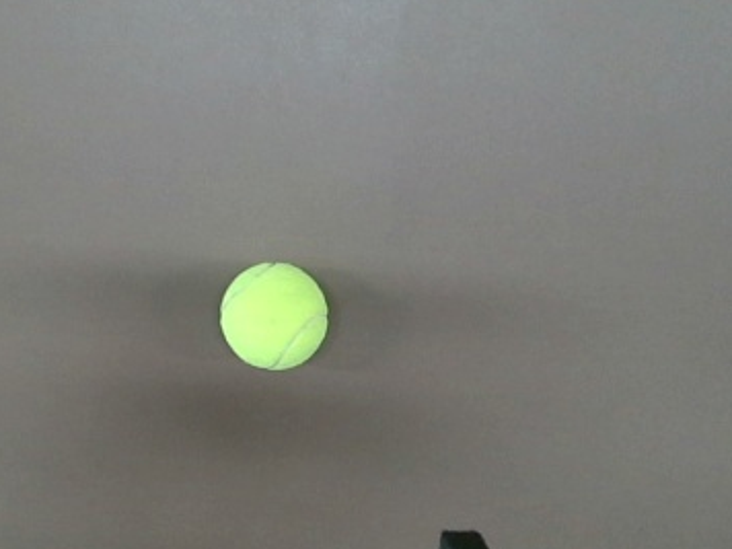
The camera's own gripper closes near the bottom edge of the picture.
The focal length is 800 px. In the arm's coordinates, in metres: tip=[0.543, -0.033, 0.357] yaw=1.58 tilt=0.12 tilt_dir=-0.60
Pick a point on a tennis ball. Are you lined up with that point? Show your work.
Tennis ball: at (276, 307)
Going straight down, the gripper lands at: (279, 236)
Error right in the picture ≈ 0.001 m
Error up in the picture ≈ -0.034 m
Picture right, in the arm's axes = (cos(yaw), sin(yaw)) = (cos(1.58), sin(1.58)) = (-0.009, 1.000)
Picture up, in the arm's axes = (-sin(yaw), cos(yaw)) = (-1.000, -0.009)
Move = error right × picture right + error up × picture up = 0.001 × (-0.009, 1.000) + (-0.034) × (-1.000, -0.009) = (0.034, 0.001) m
Target = tip + move = (0.543, -0.033) + (0.034, 0.001) = (0.577, -0.032) m
Distance to move = √(0.034² + 0.001²) = 0.034 m
Lined up (within 0.02 m)? 0.034 ≥ 0.02, so no
